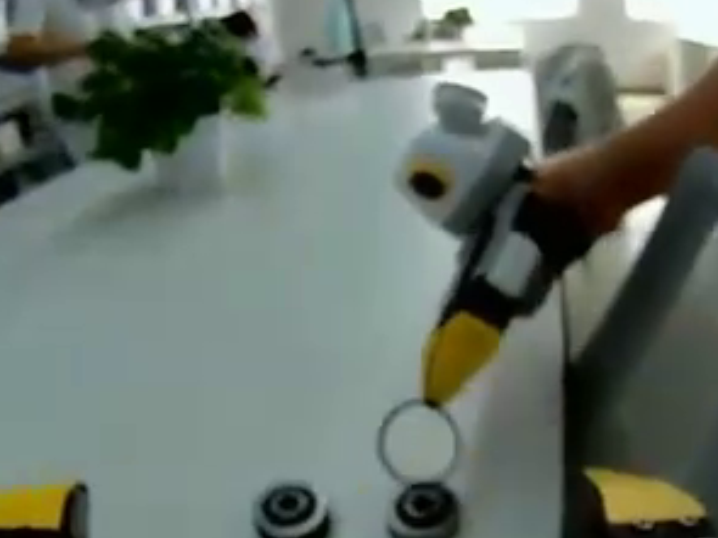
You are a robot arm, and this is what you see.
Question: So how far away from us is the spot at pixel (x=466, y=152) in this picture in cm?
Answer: 29.1 centimetres

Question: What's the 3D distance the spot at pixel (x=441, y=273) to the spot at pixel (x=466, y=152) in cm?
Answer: 24.4 centimetres

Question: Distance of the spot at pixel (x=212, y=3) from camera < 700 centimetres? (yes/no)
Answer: yes

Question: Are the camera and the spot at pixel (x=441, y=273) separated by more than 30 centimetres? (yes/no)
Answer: yes

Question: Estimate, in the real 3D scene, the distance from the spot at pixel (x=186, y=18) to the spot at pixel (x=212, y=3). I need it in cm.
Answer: 47.4 centimetres

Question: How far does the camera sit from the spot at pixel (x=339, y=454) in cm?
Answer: 32.4 centimetres

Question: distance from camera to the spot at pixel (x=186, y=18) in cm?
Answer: 331.8 centimetres

